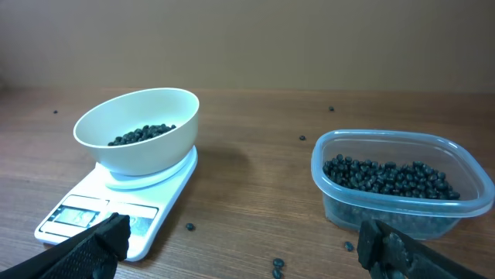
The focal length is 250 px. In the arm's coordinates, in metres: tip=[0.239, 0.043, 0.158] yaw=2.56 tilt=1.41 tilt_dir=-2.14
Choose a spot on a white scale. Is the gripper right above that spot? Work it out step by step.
White scale: pixel (140, 197)
Where the gripper would land: below the image
Error right in the image ≈ -0.148 m
Error up in the image ≈ 0.166 m
Image right, in the arm's axes = (cos(yaw), sin(yaw)) = (cos(2.56), sin(2.56)) = (-0.836, 0.549)
Image up, in the arm's axes = (-sin(yaw), cos(yaw)) = (-0.549, -0.836)
Move = error right * image right + error up * image up = -0.148 * (-0.836, 0.549) + 0.166 * (-0.549, -0.836) = (0.033, -0.220) m
Goal = tip + move = (0.239, 0.043) + (0.033, -0.220) = (0.272, -0.177) m
Length of the move = sqrt(0.033^2 + (-0.220)^2) = 0.222 m
Lined up (within 0.02 m)? 0.222 >= 0.02, so no
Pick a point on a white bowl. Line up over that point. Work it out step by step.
White bowl: pixel (150, 107)
Where the gripper would land: below the image
Error right in the image ≈ -0.169 m
Error up in the image ≈ 0.316 m
Image right, in the arm's axes = (cos(yaw), sin(yaw)) = (cos(2.56), sin(2.56)) = (-0.836, 0.549)
Image up, in the arm's axes = (-sin(yaw), cos(yaw)) = (-0.549, -0.836)
Move = error right * image right + error up * image up = -0.169 * (-0.836, 0.549) + 0.316 * (-0.549, -0.836) = (-0.032, -0.357) m
Goal = tip + move = (0.239, 0.043) + (-0.032, -0.357) = (0.207, -0.314) m
Length of the move = sqrt((-0.032)^2 + (-0.357)^2) = 0.358 m
Lined up before the move (within 0.02 m)? 0.358 >= 0.02, so no
